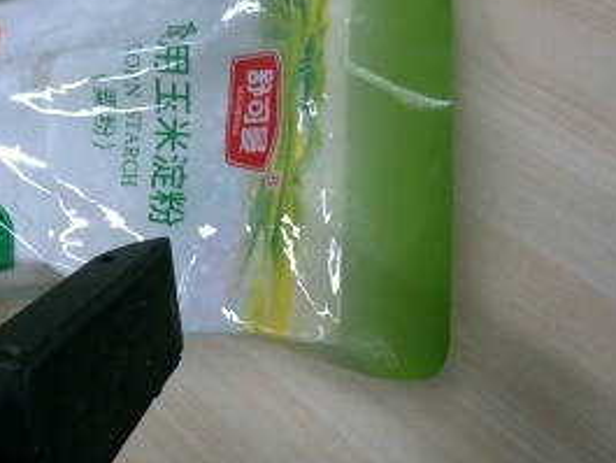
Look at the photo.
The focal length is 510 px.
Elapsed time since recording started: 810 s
How far apart, point to point, are the bag seen at (175, 143) and the spot at pixel (377, 364)?
It comes to 3.7 inches.
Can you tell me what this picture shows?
A shiny plastic packet of corn starch with a green end lies on a light wood-grain surface, with a black gripper part reaching in from the lower left.
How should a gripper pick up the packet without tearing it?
Grip it gently, avoiding sharp edges.
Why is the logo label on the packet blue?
The logo label is actually red, with white lettering.
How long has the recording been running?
It has been running for 810 seconds.
